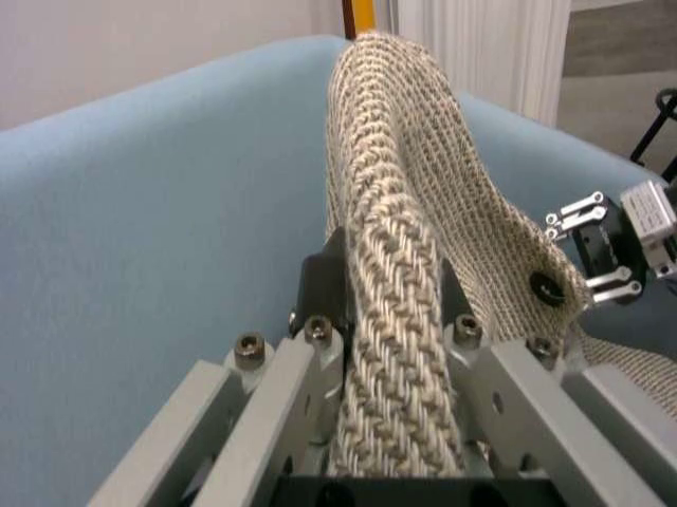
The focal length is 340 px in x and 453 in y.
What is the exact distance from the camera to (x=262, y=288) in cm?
63.8

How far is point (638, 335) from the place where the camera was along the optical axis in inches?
19.44

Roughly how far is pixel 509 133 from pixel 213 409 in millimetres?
652

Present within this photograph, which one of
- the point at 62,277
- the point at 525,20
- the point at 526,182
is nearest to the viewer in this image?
the point at 62,277

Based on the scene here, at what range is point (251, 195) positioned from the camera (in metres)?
0.606

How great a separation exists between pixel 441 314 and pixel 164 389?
19.85 inches

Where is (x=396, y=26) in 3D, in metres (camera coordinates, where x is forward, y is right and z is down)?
(1.147, 0.206, -0.568)

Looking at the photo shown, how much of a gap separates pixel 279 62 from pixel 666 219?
601 millimetres

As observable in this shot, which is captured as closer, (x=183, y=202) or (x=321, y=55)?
(x=183, y=202)

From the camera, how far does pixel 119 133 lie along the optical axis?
17.74 inches

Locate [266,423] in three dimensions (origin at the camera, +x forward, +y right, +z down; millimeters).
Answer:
(68, -14, 25)

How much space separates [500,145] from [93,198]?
2.078 ft

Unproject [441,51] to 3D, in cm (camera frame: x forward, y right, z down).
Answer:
(110.8, 34.6, -49.0)

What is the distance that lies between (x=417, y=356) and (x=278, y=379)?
37mm

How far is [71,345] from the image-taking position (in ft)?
1.336

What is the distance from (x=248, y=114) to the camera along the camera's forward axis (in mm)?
593

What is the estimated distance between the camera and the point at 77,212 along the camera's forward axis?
0.409m

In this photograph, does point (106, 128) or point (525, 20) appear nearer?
point (106, 128)

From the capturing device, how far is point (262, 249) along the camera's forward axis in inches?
24.89

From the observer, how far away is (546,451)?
6.6 centimetres

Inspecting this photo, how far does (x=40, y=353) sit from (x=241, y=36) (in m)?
0.568

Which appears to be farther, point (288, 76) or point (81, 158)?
point (288, 76)

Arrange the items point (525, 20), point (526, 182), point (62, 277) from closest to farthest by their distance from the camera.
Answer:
1. point (62, 277)
2. point (526, 182)
3. point (525, 20)
